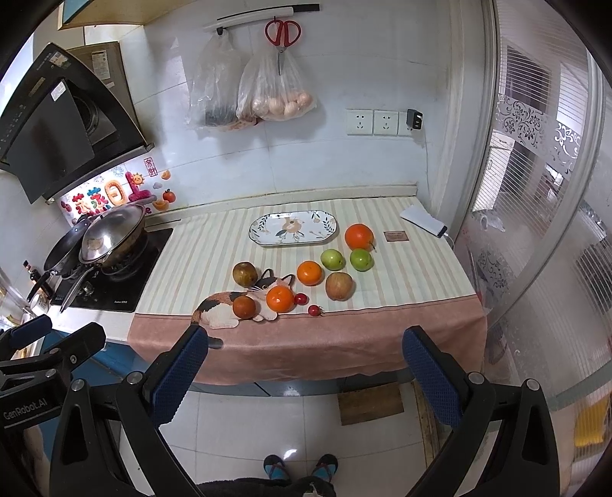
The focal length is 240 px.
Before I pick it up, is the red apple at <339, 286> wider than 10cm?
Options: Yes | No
No
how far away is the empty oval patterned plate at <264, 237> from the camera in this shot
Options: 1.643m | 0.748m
0.748m
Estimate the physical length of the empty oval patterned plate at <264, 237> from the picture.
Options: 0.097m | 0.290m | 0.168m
0.290m
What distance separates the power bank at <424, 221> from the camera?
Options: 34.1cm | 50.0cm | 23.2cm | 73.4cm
73.4cm
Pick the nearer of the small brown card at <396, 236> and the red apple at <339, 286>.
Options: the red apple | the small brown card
the red apple
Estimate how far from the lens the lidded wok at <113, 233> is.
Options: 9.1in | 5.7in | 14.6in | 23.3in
23.3in
